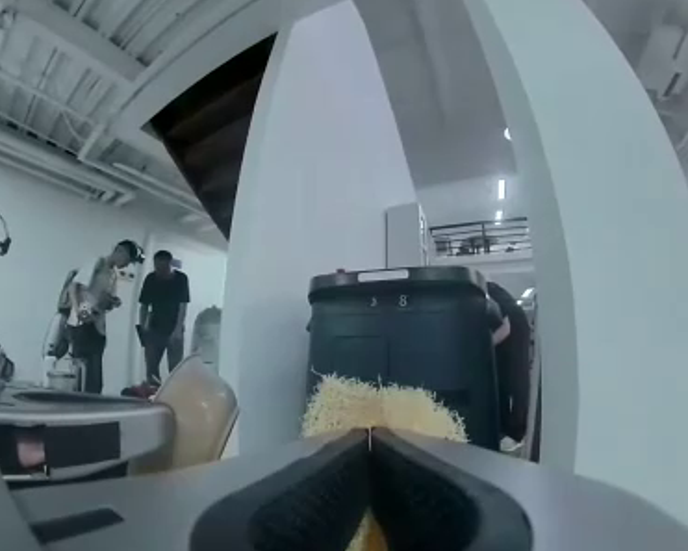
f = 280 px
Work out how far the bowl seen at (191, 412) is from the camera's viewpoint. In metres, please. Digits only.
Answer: 0.155
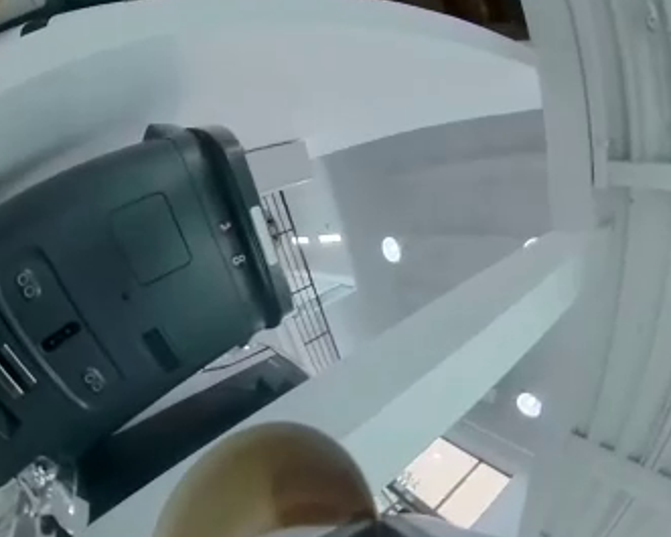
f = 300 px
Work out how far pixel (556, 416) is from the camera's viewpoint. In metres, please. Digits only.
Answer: 1.620
